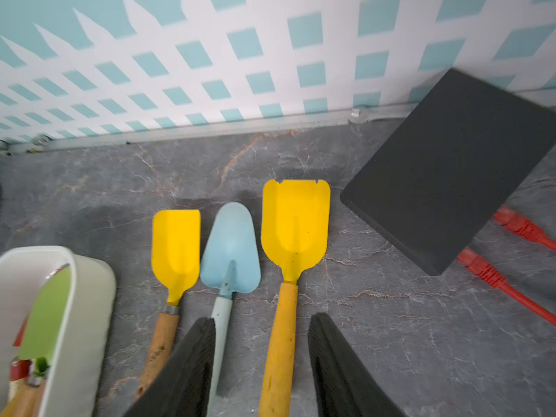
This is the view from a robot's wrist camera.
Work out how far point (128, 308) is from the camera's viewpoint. That's 287 mm.
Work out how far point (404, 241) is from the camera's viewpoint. That's 211 mm.
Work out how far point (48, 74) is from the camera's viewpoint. That's 292 mm.
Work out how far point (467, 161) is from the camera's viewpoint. That's 217 mm.
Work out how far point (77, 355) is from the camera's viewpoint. That's 236 mm.
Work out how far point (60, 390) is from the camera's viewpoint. That's 219 mm.
